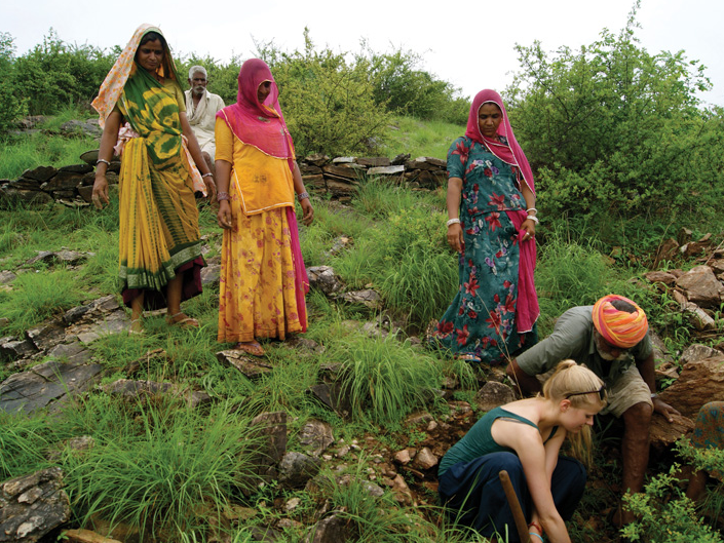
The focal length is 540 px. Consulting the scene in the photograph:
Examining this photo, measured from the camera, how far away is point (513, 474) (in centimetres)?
235

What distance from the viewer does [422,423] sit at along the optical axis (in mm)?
3077

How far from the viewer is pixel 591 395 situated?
7.84 ft

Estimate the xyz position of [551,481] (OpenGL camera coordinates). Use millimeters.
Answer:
(906, -1003, -2531)

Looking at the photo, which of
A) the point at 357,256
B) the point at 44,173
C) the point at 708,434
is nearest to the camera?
the point at 708,434

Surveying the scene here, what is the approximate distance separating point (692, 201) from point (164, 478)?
544 cm

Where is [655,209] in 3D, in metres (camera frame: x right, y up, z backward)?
(3.02, 0.63, -5.43)

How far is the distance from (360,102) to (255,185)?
4.52m

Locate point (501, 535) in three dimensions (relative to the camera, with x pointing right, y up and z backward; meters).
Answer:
(0.63, -1.19, -2.39)

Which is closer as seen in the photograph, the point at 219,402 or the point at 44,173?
the point at 219,402

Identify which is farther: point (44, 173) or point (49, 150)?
point (49, 150)

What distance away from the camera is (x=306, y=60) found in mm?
8436

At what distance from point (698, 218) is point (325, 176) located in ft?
14.1

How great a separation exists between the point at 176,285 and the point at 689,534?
10.7 ft

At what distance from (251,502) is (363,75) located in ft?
22.7

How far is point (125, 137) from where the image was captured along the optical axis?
3649 millimetres

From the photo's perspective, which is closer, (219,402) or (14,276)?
(219,402)

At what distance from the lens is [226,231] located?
3575mm

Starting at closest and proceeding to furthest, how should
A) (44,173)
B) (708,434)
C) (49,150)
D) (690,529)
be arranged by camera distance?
1. (690,529)
2. (708,434)
3. (44,173)
4. (49,150)

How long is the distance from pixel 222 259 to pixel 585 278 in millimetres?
2934

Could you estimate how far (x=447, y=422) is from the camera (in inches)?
123

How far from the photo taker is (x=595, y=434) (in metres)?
3.16

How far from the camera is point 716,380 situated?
3.05 m
